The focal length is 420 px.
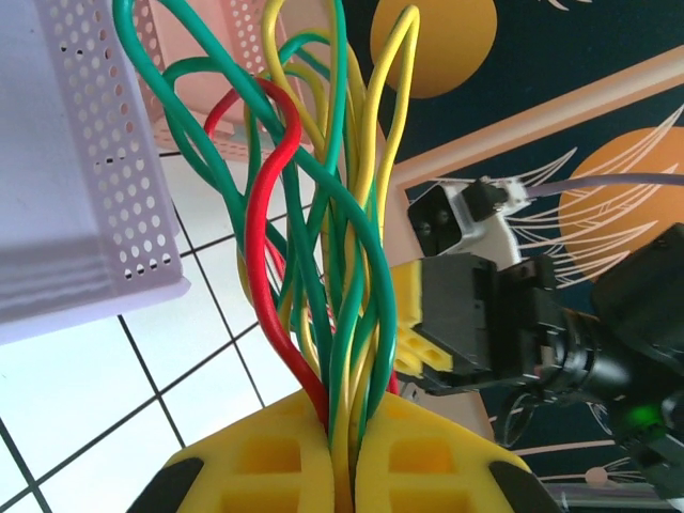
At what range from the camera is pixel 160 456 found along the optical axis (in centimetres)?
33.7

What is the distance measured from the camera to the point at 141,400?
336 millimetres

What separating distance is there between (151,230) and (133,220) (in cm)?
2.0

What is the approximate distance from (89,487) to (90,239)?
7.08 inches

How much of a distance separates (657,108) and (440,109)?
26.8cm

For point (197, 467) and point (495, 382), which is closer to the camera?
point (197, 467)

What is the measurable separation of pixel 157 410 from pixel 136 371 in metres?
0.038

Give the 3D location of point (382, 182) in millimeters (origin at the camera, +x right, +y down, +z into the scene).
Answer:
(9, -15, 86)

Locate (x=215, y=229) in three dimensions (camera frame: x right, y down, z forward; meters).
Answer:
(-0.134, -0.032, 0.455)

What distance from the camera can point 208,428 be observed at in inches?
15.03

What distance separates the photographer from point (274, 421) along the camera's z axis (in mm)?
76

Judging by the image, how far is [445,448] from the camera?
6.9cm

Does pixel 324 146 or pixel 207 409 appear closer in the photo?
pixel 324 146

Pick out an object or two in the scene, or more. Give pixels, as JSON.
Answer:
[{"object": "cables", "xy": [321, 213]}]

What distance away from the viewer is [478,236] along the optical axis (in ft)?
0.853

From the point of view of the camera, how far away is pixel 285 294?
0.286 ft

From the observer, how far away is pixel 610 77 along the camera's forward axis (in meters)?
0.524

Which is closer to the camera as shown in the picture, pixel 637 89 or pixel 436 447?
pixel 436 447
